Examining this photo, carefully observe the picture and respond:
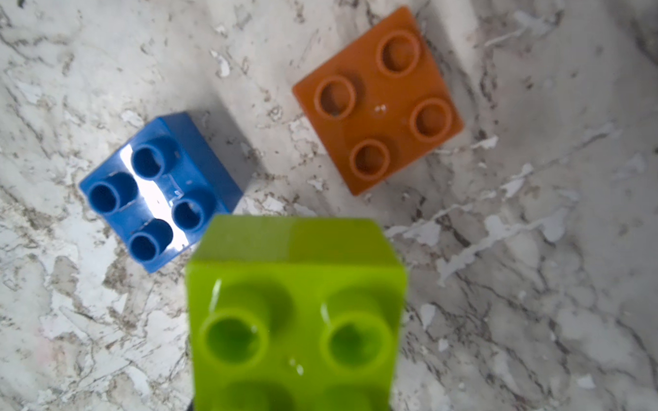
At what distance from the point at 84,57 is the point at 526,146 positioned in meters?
0.136

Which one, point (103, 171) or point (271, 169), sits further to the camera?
point (271, 169)

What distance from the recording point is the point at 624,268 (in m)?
0.124

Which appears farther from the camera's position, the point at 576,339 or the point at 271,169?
the point at 576,339

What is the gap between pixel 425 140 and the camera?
0.082 m

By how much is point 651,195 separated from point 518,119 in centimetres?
4.8

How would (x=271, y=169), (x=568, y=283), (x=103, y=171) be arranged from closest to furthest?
(x=103, y=171) < (x=271, y=169) < (x=568, y=283)

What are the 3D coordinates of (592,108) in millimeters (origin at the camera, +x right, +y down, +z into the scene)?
(74, -26, 107)

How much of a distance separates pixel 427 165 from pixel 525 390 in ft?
0.303

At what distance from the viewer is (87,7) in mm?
84

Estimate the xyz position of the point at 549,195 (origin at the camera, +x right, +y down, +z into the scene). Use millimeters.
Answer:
(67, -3, 114)

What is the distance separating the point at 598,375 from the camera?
13.7 cm

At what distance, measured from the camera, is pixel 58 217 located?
0.101 meters

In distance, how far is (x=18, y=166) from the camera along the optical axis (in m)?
0.095

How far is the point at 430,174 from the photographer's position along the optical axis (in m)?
0.108

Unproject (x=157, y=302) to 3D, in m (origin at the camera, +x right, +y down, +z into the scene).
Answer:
(-0.064, 0.034, 0.114)

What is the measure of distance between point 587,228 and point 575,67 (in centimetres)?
4.7

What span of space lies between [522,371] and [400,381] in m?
0.044

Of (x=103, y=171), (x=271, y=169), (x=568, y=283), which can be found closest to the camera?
(x=103, y=171)

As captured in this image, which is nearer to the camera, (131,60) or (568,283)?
(131,60)

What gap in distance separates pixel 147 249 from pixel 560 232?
0.420 feet

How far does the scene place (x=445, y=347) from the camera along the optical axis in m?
0.129

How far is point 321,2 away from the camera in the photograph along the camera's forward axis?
91 mm
